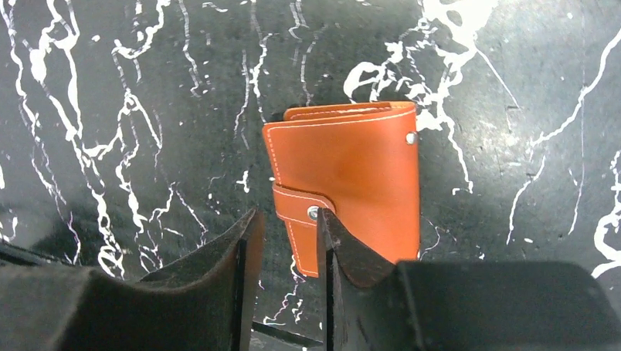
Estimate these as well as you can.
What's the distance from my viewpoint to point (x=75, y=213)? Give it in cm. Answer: Approximately 27.7 centimeters.
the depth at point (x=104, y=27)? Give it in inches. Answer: Estimated at 7.7 inches.
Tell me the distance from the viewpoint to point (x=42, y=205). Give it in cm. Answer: The depth is 28.5 centimeters.
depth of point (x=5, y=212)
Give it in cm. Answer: It's roughly 30.3 centimeters from the lens.
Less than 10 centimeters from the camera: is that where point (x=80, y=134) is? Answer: no
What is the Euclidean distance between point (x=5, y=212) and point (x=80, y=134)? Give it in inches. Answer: Estimated: 5.8 inches.
